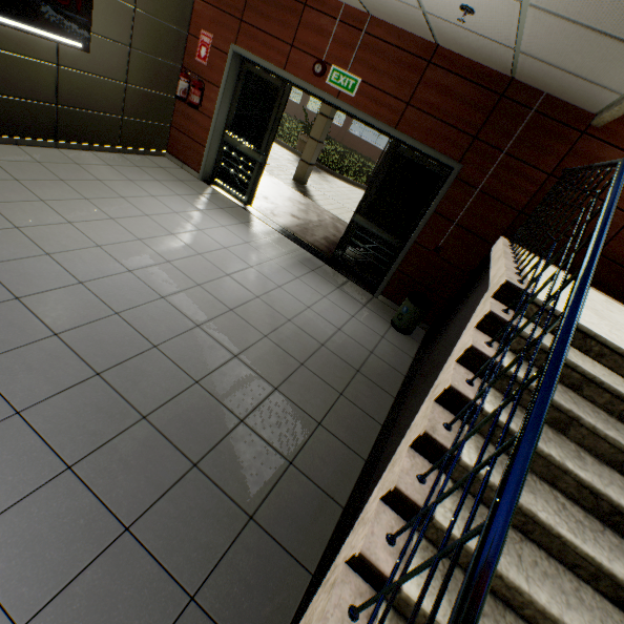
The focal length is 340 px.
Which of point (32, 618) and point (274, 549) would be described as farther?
point (274, 549)

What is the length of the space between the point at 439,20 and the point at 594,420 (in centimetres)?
382

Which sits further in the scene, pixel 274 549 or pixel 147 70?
pixel 147 70

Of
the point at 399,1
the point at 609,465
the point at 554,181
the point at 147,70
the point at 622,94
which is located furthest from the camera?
the point at 147,70

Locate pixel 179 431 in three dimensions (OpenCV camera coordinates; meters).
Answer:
(-0.95, 0.85, 2.42)

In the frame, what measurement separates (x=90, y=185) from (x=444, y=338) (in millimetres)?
5078

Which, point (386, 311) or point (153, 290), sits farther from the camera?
point (386, 311)

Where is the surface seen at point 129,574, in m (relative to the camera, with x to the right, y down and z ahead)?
(-0.93, 1.33, 1.73)

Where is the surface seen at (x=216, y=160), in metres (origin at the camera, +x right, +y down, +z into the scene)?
(-1.83, -2.93, 6.42)

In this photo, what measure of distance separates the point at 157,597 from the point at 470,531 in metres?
1.59

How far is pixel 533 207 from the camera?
4229 millimetres

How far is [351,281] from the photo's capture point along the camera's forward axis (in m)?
5.70

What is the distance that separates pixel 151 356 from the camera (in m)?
2.82

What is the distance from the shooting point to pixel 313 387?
3334 mm

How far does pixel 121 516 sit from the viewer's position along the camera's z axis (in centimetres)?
190

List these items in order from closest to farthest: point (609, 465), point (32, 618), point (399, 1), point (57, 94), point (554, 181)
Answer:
point (32, 618) < point (609, 465) < point (399, 1) < point (554, 181) < point (57, 94)

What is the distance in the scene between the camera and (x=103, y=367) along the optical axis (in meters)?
2.56

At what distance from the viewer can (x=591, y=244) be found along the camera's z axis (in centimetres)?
169

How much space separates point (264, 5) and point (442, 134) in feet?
10.9

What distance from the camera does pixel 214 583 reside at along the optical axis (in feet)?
6.05

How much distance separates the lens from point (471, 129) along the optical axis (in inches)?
168

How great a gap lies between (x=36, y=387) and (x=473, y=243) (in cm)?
497

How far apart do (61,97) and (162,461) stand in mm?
5359
